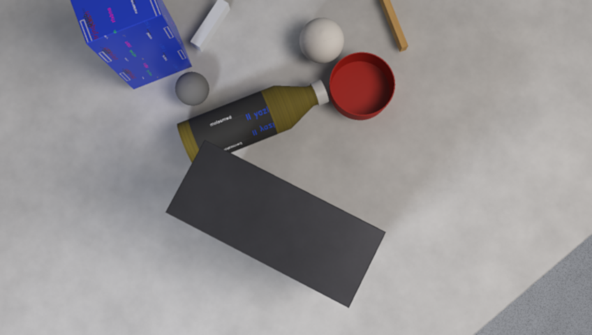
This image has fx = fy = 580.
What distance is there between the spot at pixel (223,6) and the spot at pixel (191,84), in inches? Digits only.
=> 4.6
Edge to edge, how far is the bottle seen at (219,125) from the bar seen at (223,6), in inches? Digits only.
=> 3.4
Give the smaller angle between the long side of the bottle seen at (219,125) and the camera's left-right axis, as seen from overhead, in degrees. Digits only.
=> 22
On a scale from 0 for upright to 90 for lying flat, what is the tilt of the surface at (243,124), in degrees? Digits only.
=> 73
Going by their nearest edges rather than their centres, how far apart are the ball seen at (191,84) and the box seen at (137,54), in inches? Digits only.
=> 0.5
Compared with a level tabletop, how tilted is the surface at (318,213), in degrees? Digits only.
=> 0
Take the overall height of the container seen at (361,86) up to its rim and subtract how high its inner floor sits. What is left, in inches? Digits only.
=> 1.2
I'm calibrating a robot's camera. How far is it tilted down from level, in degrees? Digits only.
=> 82
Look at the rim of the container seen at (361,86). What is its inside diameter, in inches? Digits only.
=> 3.1
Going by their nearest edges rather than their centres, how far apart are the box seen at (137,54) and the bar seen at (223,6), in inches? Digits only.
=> 0.4
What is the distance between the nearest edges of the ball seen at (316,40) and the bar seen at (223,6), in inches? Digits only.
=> 4.1
